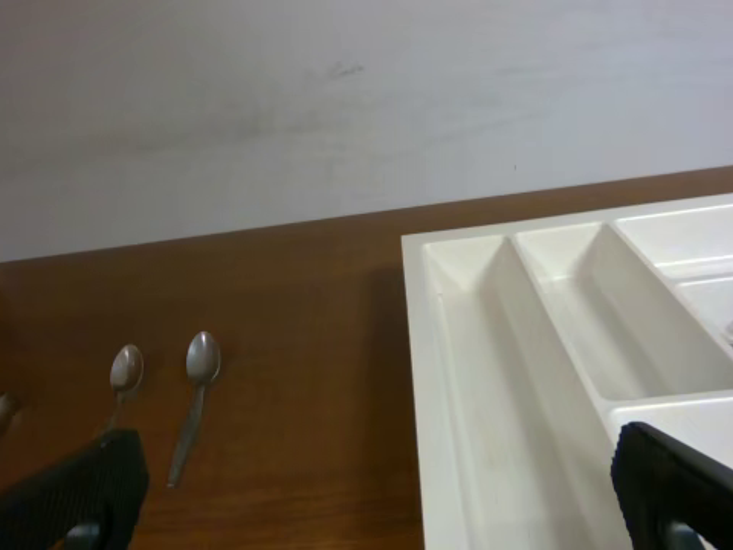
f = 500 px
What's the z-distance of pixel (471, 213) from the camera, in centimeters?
58.6 cm
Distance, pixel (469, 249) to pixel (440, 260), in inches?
1.0 in
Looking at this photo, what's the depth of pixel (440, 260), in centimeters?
43.0 cm
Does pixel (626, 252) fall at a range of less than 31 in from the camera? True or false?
True
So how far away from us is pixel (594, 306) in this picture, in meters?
0.402 m
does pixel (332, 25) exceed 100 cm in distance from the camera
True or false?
False
